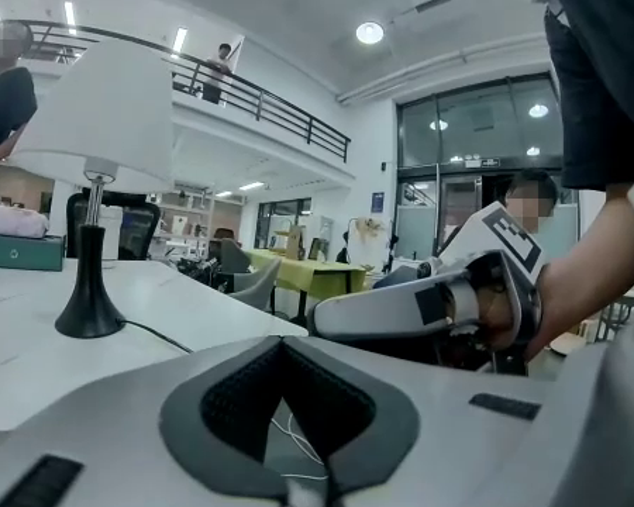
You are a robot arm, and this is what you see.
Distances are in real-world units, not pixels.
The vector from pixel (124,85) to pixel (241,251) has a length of 160.9 cm.
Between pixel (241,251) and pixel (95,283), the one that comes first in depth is pixel (95,283).
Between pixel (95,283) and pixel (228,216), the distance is 583.0 cm.
